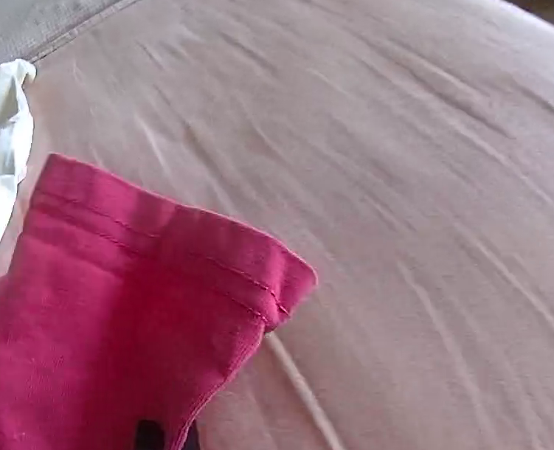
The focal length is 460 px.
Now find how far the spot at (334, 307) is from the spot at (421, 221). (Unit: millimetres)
56 millimetres
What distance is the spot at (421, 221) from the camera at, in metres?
0.195 metres
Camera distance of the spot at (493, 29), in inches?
11.0 inches
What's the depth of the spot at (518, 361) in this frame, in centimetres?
14.9 centimetres
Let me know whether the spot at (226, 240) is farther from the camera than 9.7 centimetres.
yes
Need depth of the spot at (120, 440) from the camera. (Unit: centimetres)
11.4 centimetres
